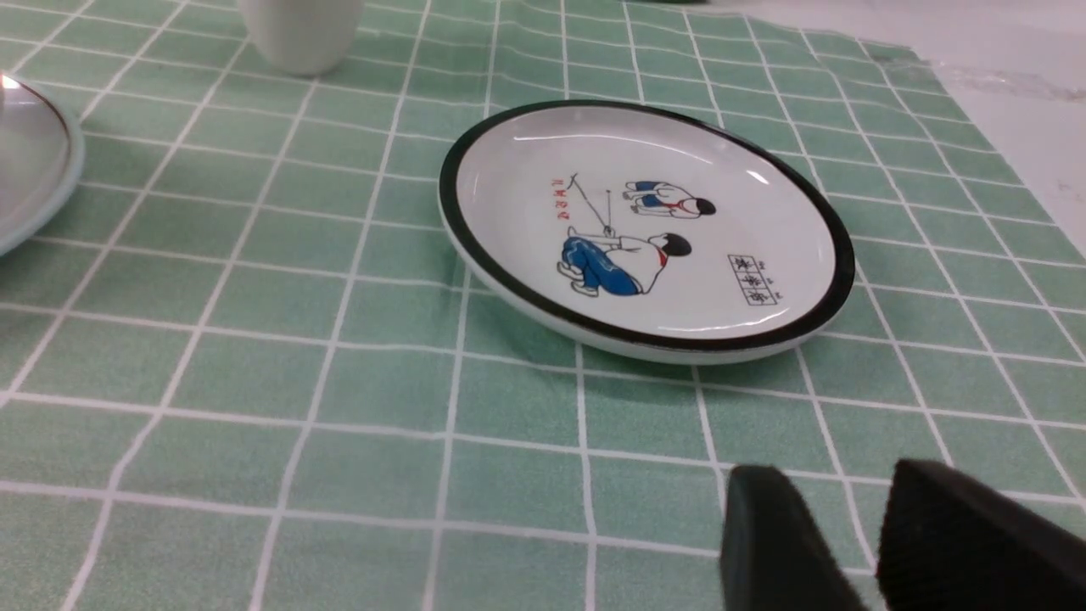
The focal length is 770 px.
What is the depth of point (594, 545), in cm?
25.0
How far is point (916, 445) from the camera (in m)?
0.307
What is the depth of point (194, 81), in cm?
41.6
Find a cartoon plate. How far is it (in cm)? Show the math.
Location: (635, 226)
Endpoints: (440, 178), (850, 288)
Size in the image = √((850 - 440)² + (288 - 178)²) = 424 px
Actual size ≈ 18.8 cm
Depth = focal length × actual size / size in the image = 770 × 18.8 / 424 = 34.1 cm
